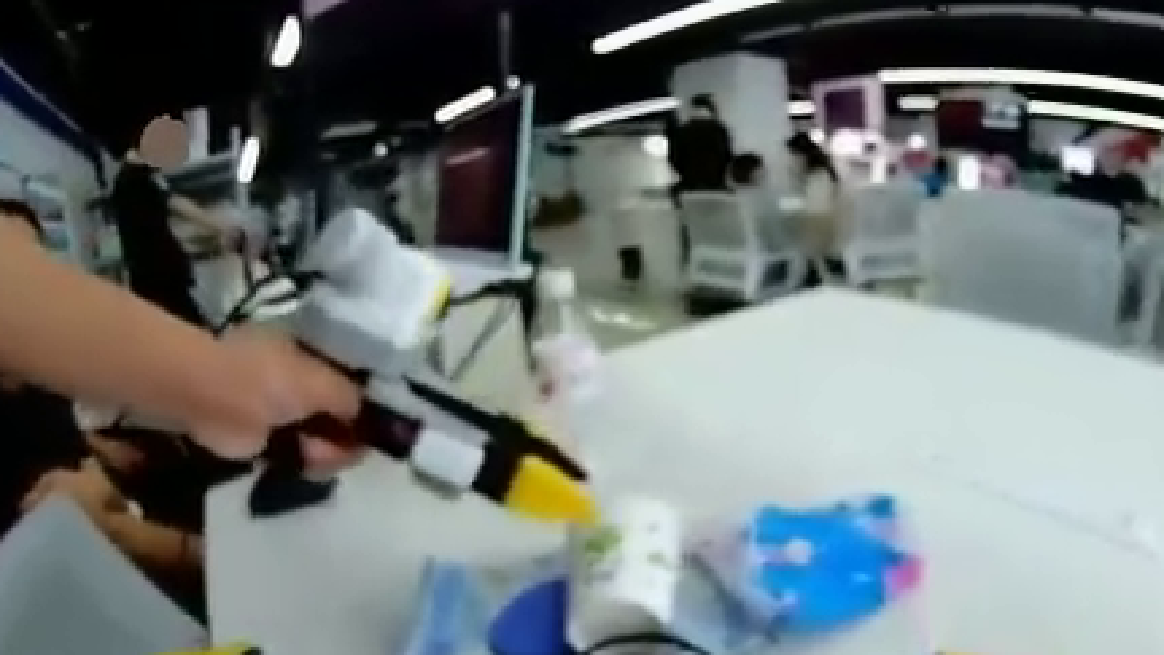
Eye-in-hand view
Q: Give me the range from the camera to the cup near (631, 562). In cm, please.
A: 29.1
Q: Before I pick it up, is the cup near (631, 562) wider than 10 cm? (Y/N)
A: N
